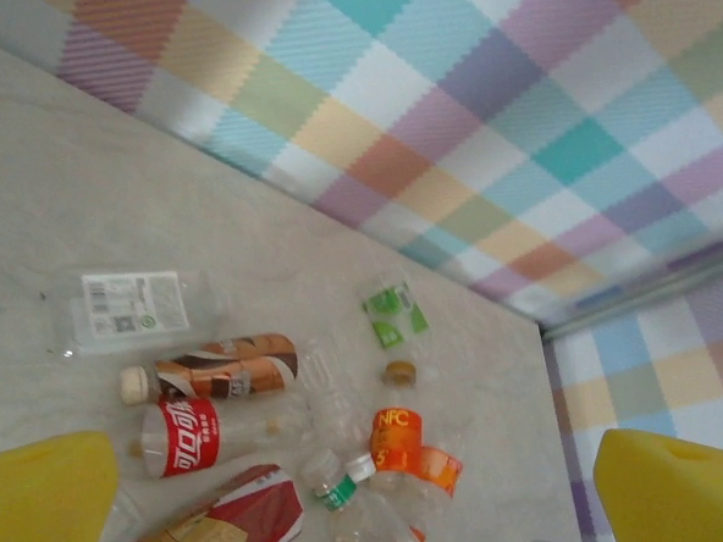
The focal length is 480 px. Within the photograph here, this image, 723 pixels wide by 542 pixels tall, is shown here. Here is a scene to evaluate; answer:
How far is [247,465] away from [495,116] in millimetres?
487

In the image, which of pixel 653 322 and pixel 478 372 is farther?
pixel 653 322

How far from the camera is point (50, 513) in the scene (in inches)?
2.89

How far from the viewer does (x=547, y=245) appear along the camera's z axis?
79.7 cm

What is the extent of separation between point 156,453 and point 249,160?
39.6cm

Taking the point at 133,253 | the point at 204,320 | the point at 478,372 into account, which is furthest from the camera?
the point at 478,372

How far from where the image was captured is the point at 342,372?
606 millimetres

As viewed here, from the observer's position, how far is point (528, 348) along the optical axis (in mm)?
921

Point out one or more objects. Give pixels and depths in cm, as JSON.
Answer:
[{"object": "white label", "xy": [126, 308], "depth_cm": 41.6}]

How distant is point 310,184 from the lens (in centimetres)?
68.2

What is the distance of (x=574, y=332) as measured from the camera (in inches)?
38.63

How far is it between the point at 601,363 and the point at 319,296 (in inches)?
23.96

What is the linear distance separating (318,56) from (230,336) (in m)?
0.322

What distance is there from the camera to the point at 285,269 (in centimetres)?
62.3

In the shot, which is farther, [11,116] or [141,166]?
[141,166]

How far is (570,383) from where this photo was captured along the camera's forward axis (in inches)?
37.71

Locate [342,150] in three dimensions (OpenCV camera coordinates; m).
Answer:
(-0.025, -0.158, 0.632)

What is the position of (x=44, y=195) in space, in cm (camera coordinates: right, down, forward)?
(-31.4, -7.5, 46.5)
